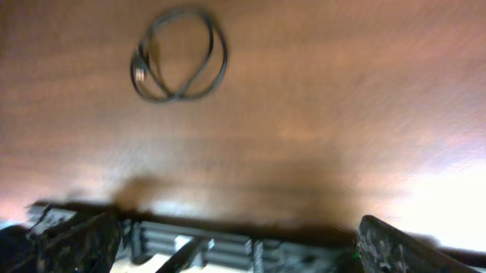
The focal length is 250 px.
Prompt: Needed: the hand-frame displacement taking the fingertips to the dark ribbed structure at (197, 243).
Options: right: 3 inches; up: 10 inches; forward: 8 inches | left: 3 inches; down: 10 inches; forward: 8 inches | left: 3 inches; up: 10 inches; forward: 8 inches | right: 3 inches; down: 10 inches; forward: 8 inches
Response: left: 3 inches; down: 10 inches; forward: 8 inches

